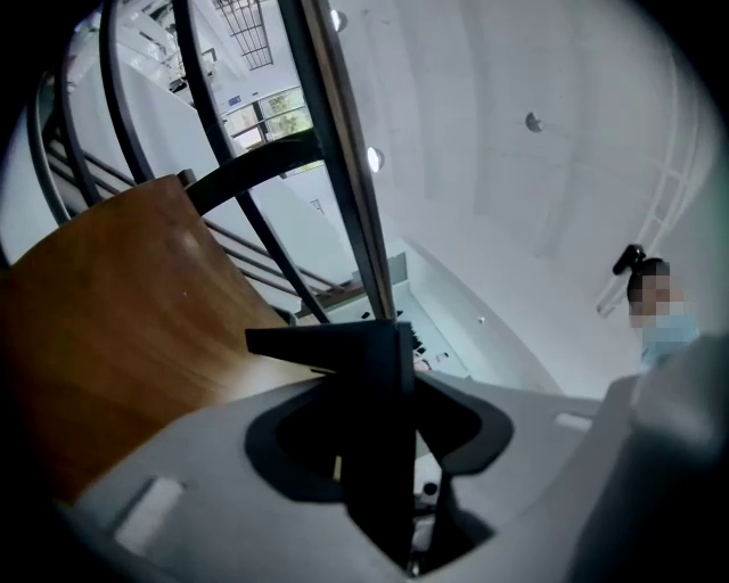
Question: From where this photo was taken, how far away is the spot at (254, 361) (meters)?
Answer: Around 0.312 m.

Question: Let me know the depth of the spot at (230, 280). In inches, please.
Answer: The depth is 13.1 in.

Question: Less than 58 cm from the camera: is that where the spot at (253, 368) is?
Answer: yes

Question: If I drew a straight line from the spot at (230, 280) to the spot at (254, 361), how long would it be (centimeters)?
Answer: Somewhere around 19.1 cm.

